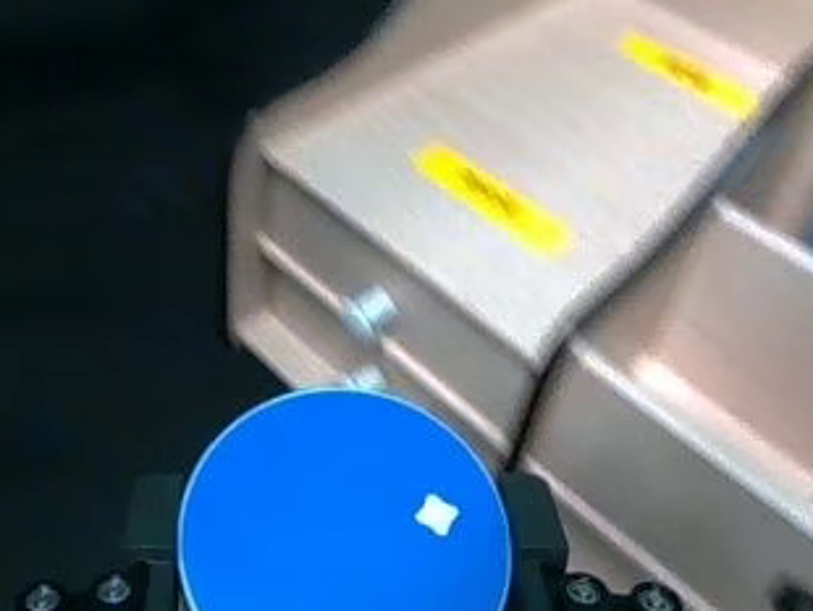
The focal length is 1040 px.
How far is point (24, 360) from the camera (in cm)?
34.8
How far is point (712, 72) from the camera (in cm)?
35.4
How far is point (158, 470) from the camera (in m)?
0.319
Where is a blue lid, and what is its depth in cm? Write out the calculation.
Location: (342, 549)
Edge pixels: (177, 563), (512, 563)
Apparent size = 512 - 177 = 335 px
Actual size ≈ 4.7 cm
Depth = focal length · actual size / apparent size = 1040 · 4.7 / 335 = 14.6 cm
